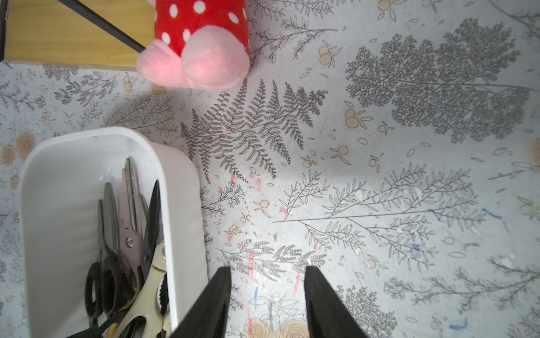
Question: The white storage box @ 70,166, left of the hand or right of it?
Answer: left

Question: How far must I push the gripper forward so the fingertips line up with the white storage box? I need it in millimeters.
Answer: about 118 millimetres

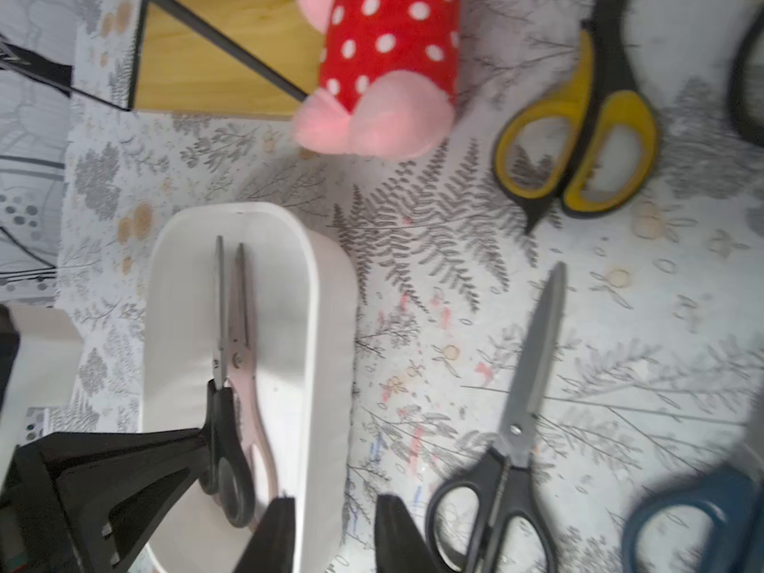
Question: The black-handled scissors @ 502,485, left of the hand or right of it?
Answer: right

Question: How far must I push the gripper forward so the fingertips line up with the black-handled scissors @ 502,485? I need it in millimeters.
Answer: about 80 millimetres

